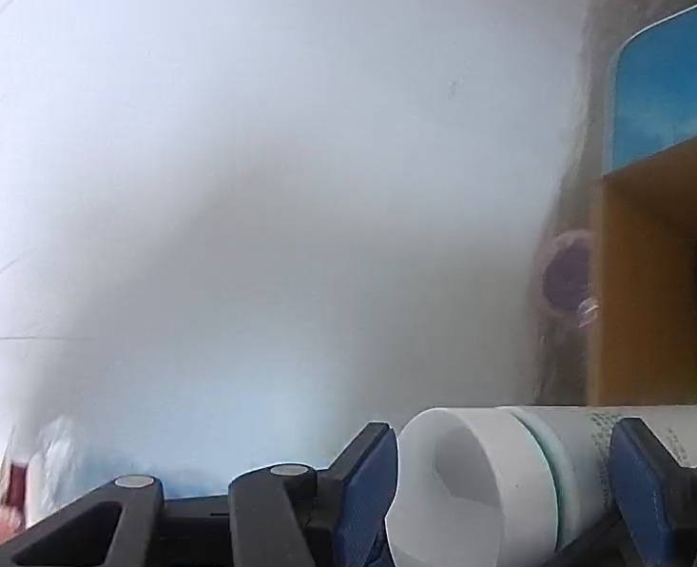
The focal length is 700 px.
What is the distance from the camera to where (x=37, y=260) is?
746 mm

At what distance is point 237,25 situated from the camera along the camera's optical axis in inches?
35.08

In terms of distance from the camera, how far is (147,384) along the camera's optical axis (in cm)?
80.3

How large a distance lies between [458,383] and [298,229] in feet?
1.12

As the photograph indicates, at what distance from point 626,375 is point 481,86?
0.87 metres

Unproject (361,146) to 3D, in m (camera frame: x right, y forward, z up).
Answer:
(0.016, 0.987, 0.191)

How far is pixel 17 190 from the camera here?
73.8 cm

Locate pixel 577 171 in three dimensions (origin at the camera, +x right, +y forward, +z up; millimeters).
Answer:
(400, 1197, 198)

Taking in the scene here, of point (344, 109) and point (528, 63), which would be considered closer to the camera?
point (344, 109)

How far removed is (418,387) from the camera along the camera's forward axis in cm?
100.8

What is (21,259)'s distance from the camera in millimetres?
736

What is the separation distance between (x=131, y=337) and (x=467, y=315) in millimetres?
511

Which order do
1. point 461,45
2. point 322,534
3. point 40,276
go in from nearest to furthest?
point 322,534
point 40,276
point 461,45

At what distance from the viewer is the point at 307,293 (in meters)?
0.92

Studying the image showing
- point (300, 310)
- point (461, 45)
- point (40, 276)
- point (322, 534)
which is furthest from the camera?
point (461, 45)

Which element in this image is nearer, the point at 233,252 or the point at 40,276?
the point at 40,276

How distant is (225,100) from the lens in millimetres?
879

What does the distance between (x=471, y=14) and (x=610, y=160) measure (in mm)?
697

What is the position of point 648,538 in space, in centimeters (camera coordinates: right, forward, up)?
(4.3, 9.4, -3.9)

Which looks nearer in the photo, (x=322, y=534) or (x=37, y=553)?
(x=37, y=553)

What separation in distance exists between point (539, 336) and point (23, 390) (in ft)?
2.62

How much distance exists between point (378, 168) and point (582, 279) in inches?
13.50

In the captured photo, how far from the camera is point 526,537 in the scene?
12.3 cm
